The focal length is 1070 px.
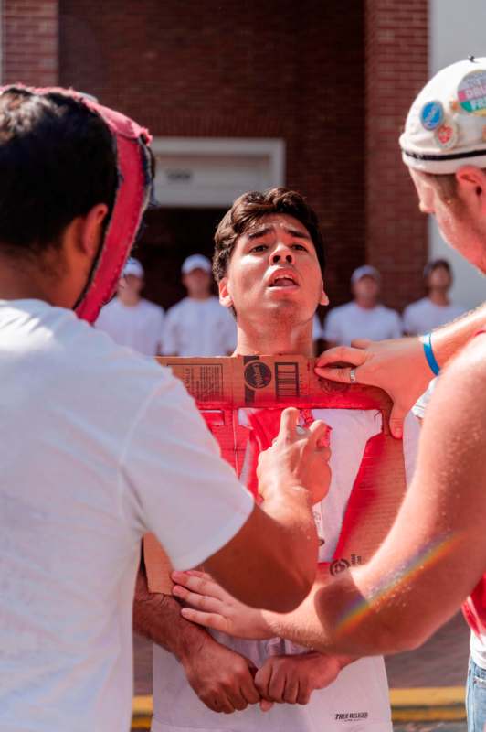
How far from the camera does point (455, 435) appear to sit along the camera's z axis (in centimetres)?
165

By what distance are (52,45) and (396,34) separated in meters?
3.35

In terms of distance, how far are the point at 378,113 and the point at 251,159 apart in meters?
3.30

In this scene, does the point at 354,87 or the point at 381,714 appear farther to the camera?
the point at 354,87

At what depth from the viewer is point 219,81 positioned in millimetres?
13195

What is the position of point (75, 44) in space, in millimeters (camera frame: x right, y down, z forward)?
(-2054, -3935, 13094)

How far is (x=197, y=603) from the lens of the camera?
236 centimetres

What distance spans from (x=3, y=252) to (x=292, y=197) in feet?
4.97

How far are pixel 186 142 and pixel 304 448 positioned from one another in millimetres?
11395

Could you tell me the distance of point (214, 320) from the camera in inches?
408

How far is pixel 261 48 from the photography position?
13.3 metres

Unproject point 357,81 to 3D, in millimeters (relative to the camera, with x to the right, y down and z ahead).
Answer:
(1443, -3571, 13453)

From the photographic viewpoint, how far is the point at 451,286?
10.3m

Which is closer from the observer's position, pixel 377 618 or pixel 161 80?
pixel 377 618

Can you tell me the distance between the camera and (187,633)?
7.88ft

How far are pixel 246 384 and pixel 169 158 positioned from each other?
1105cm

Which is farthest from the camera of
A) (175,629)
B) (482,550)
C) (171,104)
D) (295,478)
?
(171,104)

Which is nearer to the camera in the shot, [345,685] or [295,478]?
[295,478]

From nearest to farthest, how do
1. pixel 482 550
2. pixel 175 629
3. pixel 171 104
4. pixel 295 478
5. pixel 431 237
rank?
1. pixel 482 550
2. pixel 295 478
3. pixel 175 629
4. pixel 431 237
5. pixel 171 104

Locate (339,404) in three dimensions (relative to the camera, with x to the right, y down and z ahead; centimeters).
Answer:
(23, 9, 254)

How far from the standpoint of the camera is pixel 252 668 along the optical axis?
2.39 meters

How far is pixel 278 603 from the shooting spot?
171cm

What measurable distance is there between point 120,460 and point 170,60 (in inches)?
486
